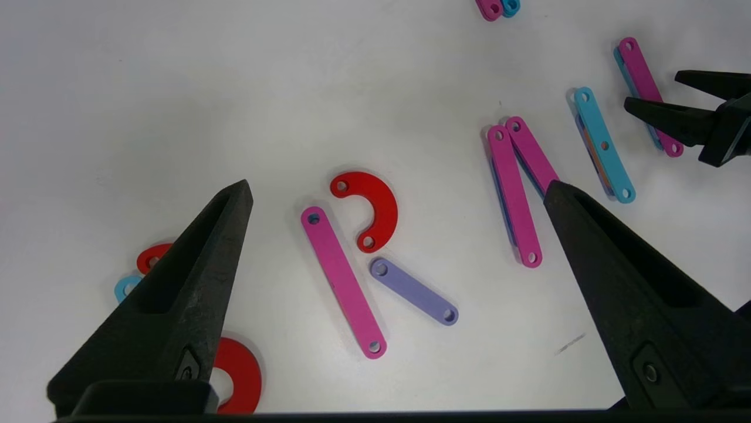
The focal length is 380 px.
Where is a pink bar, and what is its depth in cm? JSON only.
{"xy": [317, 225], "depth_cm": 29.6}
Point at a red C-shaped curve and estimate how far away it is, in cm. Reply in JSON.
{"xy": [353, 183], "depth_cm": 31.1}
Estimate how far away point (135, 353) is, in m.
0.066
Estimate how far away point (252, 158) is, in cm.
30.0
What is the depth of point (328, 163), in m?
0.313
